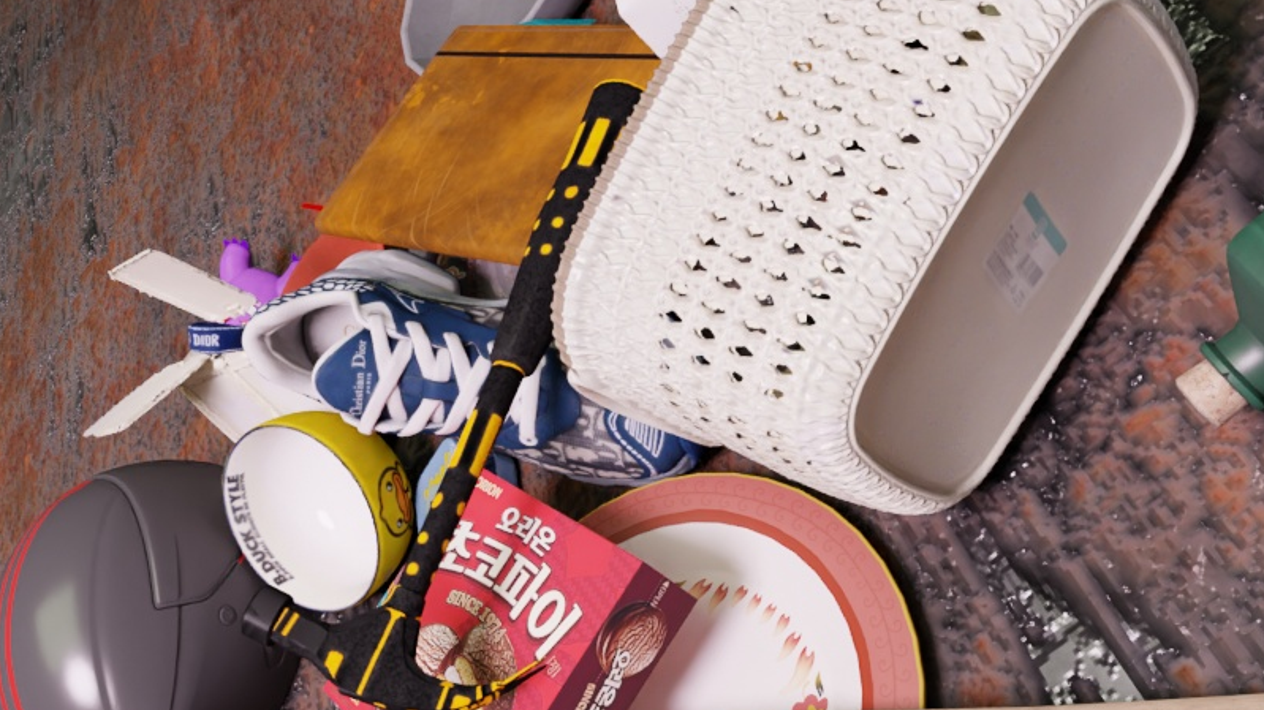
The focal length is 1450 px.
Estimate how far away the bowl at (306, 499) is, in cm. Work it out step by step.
Edges: (317, 410), (317, 611)
True span parallel to the image plane ≈ 11.8 cm
Apparent span = 611 - 410 = 201 px
Distance = focal length · true span / apparent span = 1450 · 11.8 / 201 = 85.1 cm
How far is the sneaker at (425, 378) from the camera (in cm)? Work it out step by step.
Edges: (258, 306), (704, 450)
True span parallel to the image plane ≈ 23.3 cm
Apparent span = √((704 - 258)² + (450 - 306)²) = 469 px
Distance = focal length · true span / apparent span = 1450 · 23.3 / 469 = 72.0 cm
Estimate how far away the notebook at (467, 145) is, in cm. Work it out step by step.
Edges: (317, 223), (658, 62)
True span parallel to the image plane ≈ 20.8 cm
Apparent span = √((658 - 317)² + (223 - 62)²) = 377 px
Distance = focal length · true span / apparent span = 1450 · 20.8 / 377 = 80.0 cm
